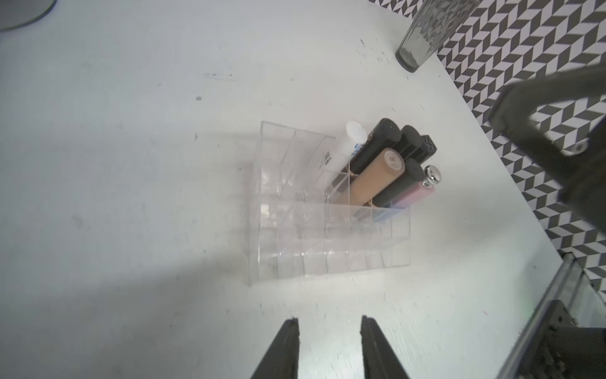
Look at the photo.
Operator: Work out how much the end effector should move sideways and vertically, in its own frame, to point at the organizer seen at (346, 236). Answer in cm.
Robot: right by 2.8 cm, down by 4.9 cm
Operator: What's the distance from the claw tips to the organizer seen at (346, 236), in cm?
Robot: 14.5 cm
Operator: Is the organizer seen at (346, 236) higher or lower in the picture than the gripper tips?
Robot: higher
